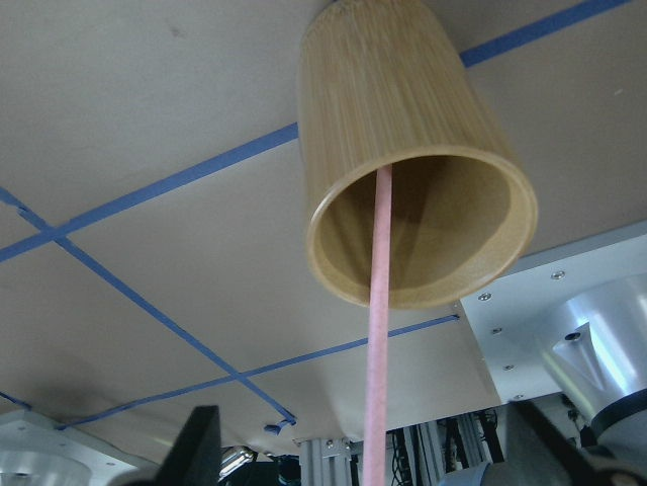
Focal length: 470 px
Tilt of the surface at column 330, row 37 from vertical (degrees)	1
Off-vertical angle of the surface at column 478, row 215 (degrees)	3
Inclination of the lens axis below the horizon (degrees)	43
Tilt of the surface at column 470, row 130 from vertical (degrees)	2
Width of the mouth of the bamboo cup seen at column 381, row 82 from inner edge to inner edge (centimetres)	8
